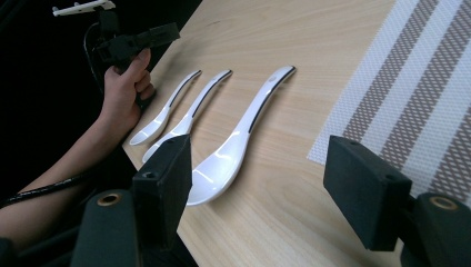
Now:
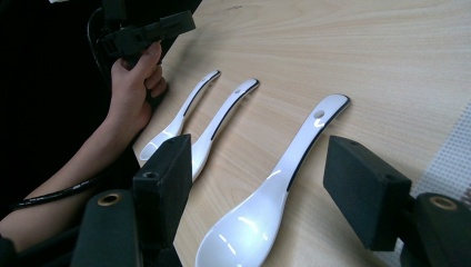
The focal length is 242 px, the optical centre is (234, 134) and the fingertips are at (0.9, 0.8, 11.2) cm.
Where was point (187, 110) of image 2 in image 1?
[172, 102]
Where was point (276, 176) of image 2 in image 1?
[240, 129]
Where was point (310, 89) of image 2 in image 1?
[269, 68]
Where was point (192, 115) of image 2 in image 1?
[177, 107]
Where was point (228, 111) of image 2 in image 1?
[205, 95]
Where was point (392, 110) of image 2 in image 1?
[331, 71]
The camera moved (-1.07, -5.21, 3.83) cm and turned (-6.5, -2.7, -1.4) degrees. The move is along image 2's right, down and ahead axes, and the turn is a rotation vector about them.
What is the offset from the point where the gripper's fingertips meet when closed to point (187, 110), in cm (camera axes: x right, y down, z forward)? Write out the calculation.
Same point in image 1: (172, 102)
Lens distortion: small
Without the rotation = (172, 102) rotated by (6.5, 2.7, 1.4) degrees = (184, 73)
Parallax in y = 73 - 110 = -37 px
Pixels from centre = 73 - 134 = -61 px
Depth = (focal length * move down - pixels from centre * move ahead) / parallax = (242 * (-5.21) - (-61) * 3.83) / (-37) = (-1260.82 - (-233.63)) / (-37) = -1027.19 / (-37) = 27.8 cm
Right of the camera = (x - centre x) * depth / focal length = (187 - 234) * 27.8 / 242 = -5.4 cm
Down from the camera = (y - centre y) * depth / focal length = (110 - 134) * 27.8 / 242 = -2.8 cm
Offset = (right, down, depth) - fingertips = (-5.4, -2.8, 27.8) - (0.9, 0.8, 11.2) = (-6.3, -3.6, 16.6) cm
Between the fingers? no
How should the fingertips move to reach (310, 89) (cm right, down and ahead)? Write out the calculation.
Same point in image 1: (269, 68)
Lens distortion: small
Without the rotation = (269, 68) rotated by (6.5, 2.7, 1.4) degrees = (284, 38)
Parallax in y = 38 - 89 = -51 px
Pixels from centre = 38 - 134 = -96 px
Depth = (focal length * move down - pixels from centre * move ahead) / parallax = (242 * (-5.21) - (-96) * 3.83) / (-51) = (-1260.82 - (-367.68)) / (-51) = -893.14 / (-51) = 17.5 cm
Right of the camera = (x - centre x) * depth / focal length = (310 - 234) * 17.5 / 242 = 5.5 cm
Down from the camera = (y - centre y) * depth / focal length = (89 - 134) * 17.5 / 242 = -3.3 cm
Offset = (right, down, depth) - fingertips = (5.5, -3.3, 17.5) - (0.9, 0.8, 11.2) = (4.6, -4.1, 6.3) cm
Between the fingers? no
